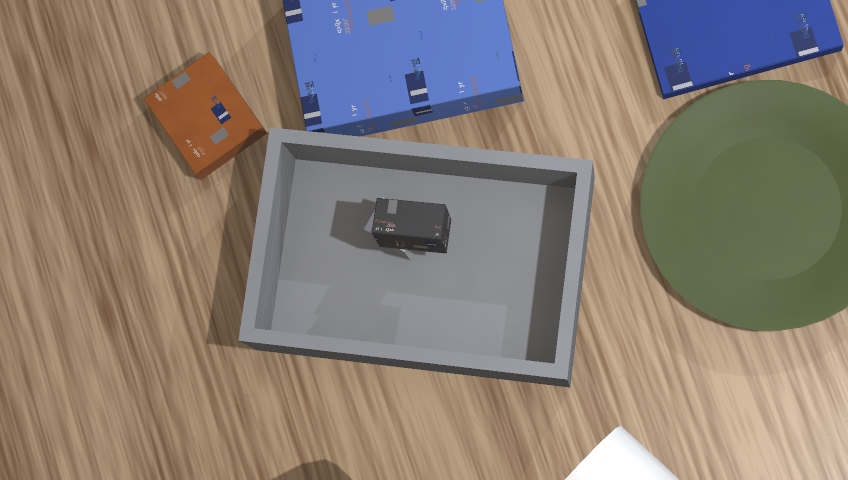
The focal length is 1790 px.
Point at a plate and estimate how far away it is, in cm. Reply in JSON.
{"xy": [753, 205], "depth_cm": 166.1}
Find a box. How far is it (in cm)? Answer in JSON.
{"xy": [205, 116], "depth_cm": 171.4}
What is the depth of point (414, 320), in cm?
168.0
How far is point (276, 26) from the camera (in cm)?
175.0
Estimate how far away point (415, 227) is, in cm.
159.4
